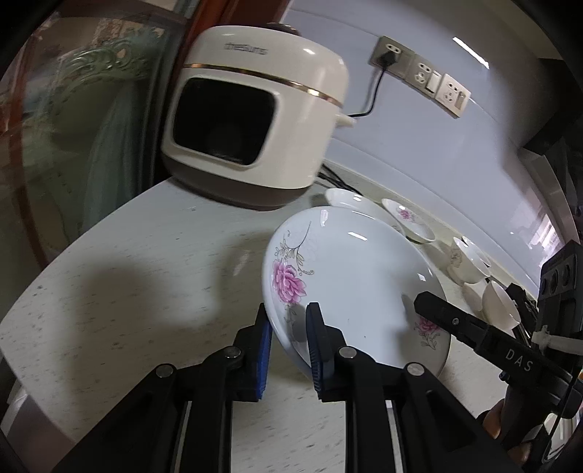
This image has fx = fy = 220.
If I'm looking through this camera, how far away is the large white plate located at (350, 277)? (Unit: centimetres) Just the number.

16.3

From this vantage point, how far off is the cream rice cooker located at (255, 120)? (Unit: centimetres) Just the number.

17.9

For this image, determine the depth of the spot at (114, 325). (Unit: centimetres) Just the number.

10.8

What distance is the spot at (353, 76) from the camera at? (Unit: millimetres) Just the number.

359

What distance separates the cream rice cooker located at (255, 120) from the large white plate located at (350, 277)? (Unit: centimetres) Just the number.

15.9

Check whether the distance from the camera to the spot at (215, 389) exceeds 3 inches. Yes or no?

No

